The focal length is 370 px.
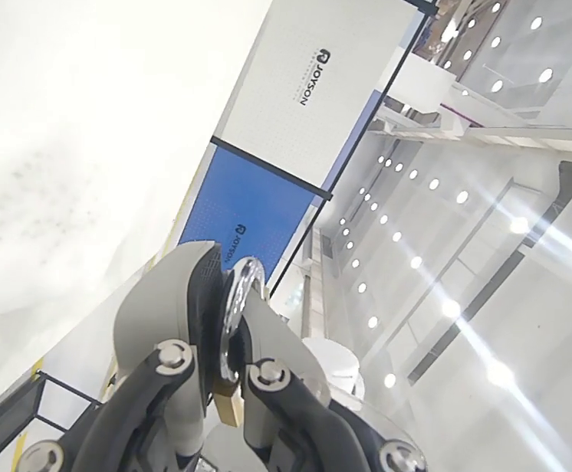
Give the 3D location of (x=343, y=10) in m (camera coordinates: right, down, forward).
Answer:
(0.380, -1.533, 2.734)

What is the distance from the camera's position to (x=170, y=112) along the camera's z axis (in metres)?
0.388

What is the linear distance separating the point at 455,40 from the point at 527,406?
31.263 feet

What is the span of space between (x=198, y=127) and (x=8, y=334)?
364mm

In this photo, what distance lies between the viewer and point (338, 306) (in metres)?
11.199

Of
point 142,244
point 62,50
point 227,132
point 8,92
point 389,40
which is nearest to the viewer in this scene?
point 8,92

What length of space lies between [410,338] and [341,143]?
7714mm

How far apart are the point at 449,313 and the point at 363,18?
7.940 m

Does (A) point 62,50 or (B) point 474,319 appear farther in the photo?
(B) point 474,319

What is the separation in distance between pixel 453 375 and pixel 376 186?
5.978 metres

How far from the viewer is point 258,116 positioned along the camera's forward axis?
2.979 metres

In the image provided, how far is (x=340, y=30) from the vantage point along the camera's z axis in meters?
2.773

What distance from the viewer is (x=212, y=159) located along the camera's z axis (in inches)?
122.87

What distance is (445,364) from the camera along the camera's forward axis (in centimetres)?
864.5

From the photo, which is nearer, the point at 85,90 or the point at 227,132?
the point at 85,90

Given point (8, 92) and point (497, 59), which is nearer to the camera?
point (8, 92)

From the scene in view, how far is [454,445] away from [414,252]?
484.3cm

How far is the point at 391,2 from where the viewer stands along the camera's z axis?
2703 mm

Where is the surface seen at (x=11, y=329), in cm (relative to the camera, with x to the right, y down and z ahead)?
(-23.1, 7.6, 27.0)

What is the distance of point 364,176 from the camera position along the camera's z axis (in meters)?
11.884

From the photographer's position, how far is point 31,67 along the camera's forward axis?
17.3cm

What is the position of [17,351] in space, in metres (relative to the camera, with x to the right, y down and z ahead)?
(-0.254, 0.107, 0.301)

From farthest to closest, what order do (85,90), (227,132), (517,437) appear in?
(517,437), (227,132), (85,90)
